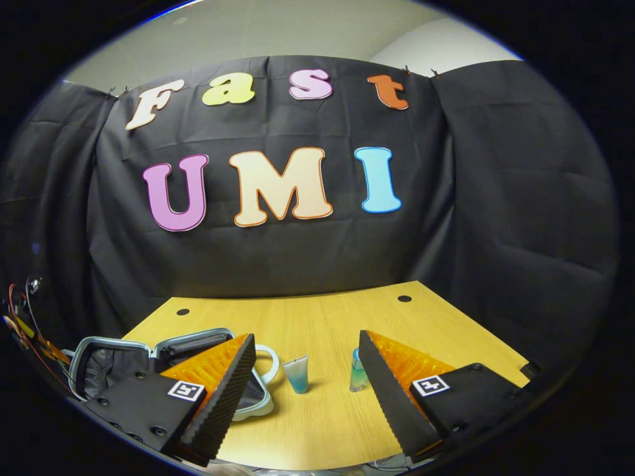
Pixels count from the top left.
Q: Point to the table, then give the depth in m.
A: [411, 317], 0.620 meters
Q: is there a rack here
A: no
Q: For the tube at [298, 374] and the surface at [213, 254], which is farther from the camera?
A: Checking the tube at [298, 374] against the surface at [213, 254], the farther from the camera turns out to be the surface at [213, 254].
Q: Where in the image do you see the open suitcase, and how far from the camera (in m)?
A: [159, 357], 0.328 meters
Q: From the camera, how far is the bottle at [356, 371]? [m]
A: The distance between the lens and the bottle at [356, 371] is 0.311 meters.
